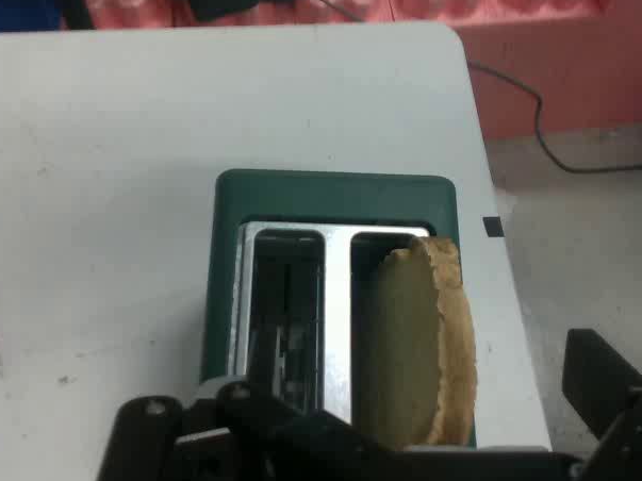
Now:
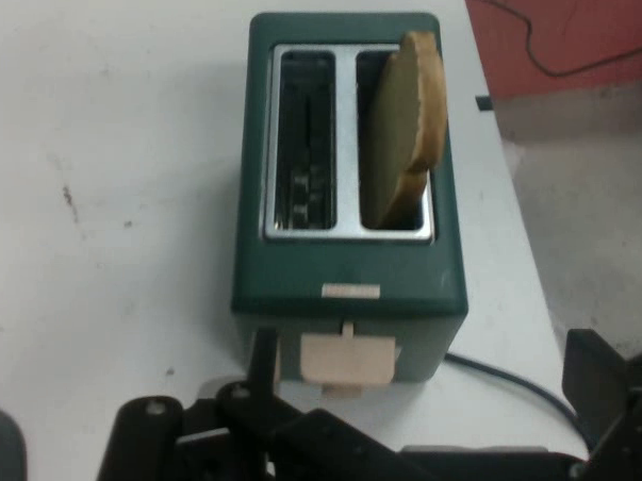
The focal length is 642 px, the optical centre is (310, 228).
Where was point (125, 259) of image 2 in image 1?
[57, 428]
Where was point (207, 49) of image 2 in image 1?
[169, 144]
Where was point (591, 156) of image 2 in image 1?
[586, 207]
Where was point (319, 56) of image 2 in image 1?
[304, 234]
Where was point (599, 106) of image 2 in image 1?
[596, 151]
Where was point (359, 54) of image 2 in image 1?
[354, 235]
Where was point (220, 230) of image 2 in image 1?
[177, 389]
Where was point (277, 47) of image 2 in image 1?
[250, 225]
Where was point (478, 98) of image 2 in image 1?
[486, 219]
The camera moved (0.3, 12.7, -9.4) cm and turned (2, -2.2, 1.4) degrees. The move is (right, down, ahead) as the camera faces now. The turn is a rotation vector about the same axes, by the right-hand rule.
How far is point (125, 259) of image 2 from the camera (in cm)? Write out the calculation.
Same point in image 1: (57, 428)
Lens distortion: small
With the camera's turn undone = (57, 428) rotated by (-2, 2.2, -1.4) degrees = (88, 456)
Parallax in y = 456 - 259 = 197 px
Pixels from centre = 456 - 228 = 228 px
Depth = (focal length · move down - pixels from centre · move ahead) / parallax = (642 · 12.7 - 228 · (-9.4)) / 197 = (8153.4 - (-2143.2)) / 197 = 10296.6 / 197 = 52.3 cm
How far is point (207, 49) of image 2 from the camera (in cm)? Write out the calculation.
Same point in image 1: (169, 144)
Lens distortion: small
With the camera's turn undone = (169, 144) rotated by (-2, 2.2, -1.4) degrees = (193, 170)
Parallax in y = 170 - 49 = 121 px
Pixels from centre = 170 - 228 = -58 px
Depth = (focal length · move down - pixels from centre · move ahead) / parallax = (642 · 12.7 - (-58) · (-9.4)) / 121 = (8153.4 - 545.2) / 121 = 7608.2 / 121 = 62.9 cm
